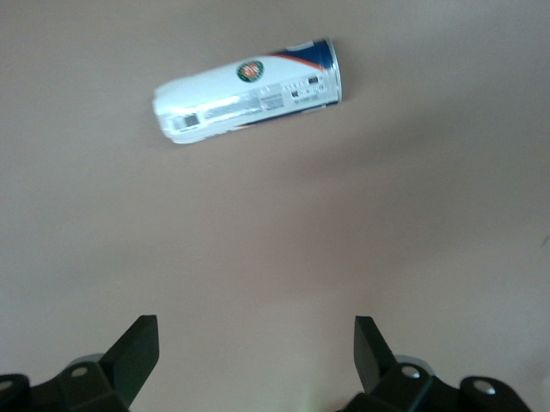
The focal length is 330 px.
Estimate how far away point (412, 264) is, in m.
0.520
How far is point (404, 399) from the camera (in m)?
0.090
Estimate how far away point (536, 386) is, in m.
0.609
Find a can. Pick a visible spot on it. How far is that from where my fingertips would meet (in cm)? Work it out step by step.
Where the fingertips would meet: at (256, 335), depth ≈ 16.4 cm
Can: at (248, 89), depth ≈ 35.9 cm
Ahead = object depth − fingertip depth = 35.9 − 16.4 = 19.5 cm
Right of the fingertips ≈ -2.1 cm
Down from the fingertips ≈ -19.2 cm
Distance = √(ahead² + right² + down²) = √(19.5² + (-2.1)² + (-19.2)²) = 27.4 cm
